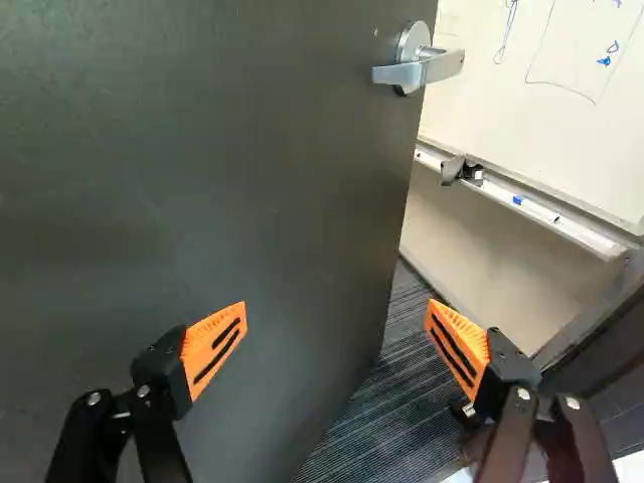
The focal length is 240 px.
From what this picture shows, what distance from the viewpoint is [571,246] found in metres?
0.673

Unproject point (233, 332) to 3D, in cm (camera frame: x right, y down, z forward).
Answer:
(-6.9, 5.7, 17.2)

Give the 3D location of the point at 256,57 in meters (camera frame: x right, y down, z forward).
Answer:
(-0.059, -0.155, 0.188)

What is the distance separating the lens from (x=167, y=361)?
11.2 cm

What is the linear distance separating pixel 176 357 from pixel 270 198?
0.177 m

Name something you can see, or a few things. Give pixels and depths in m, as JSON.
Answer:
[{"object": "whiteboard", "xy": [483, 112], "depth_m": 0.704}]

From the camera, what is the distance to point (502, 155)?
69.4cm

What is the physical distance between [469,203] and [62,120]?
1.099m

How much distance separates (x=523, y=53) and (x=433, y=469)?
1.221 metres

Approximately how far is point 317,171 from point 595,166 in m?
0.655

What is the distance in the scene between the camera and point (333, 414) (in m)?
0.828

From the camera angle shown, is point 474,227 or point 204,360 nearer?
point 204,360

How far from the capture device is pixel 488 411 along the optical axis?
0.112 m

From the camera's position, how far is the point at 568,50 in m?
0.484

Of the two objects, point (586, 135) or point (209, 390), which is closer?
point (209, 390)

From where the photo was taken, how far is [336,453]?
815 mm

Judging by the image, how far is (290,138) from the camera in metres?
0.243
